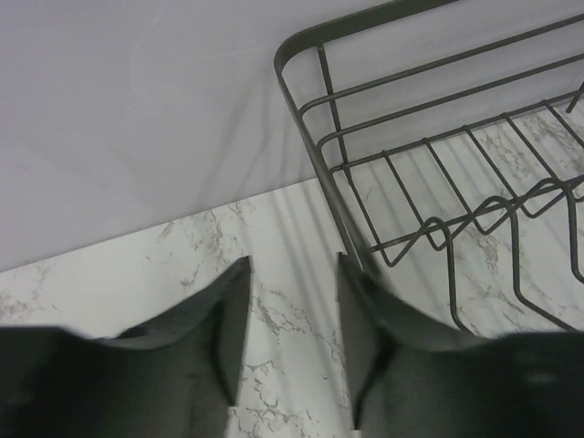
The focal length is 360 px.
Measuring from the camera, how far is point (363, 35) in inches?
6.73

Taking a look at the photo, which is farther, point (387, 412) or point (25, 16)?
point (25, 16)

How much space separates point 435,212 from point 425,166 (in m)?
0.038

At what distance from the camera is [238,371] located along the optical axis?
0.353ft

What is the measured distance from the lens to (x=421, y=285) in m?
0.226

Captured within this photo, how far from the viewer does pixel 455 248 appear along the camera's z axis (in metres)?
0.234

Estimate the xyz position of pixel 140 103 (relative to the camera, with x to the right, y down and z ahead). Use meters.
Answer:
(-0.076, -0.057, 0.172)

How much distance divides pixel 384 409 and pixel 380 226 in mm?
187

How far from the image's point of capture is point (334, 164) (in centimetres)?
26.2

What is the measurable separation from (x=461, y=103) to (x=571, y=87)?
9.6 cm

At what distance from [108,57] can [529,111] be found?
28.4 centimetres

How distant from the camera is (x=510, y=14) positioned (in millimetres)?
181

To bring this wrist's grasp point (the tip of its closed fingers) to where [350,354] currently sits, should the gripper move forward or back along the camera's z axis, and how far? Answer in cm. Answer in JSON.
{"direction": "back", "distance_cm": 4.4}

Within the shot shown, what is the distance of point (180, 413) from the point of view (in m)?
0.062

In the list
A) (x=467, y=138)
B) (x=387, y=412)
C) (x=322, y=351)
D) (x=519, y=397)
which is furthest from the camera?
(x=467, y=138)

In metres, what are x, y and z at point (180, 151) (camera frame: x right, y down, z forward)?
(-0.068, -0.040, 0.208)

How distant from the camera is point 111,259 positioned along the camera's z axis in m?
0.258

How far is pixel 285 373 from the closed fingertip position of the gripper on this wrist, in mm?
97

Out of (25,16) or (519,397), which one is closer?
(519,397)

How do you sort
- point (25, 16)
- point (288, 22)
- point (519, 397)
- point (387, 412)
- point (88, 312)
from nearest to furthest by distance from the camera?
point (519, 397), point (387, 412), point (25, 16), point (288, 22), point (88, 312)

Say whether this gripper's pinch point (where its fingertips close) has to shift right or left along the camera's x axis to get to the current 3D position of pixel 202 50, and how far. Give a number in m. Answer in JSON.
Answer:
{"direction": "left", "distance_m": 0.040}

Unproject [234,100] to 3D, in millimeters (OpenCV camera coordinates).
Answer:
(-33, -62, 186)

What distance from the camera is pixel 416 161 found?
26.4 cm

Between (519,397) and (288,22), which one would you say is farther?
(288,22)

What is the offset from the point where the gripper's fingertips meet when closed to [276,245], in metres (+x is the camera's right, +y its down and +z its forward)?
(-0.013, -0.002, 0.100)

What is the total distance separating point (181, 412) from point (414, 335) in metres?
0.046

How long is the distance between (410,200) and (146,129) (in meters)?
0.172
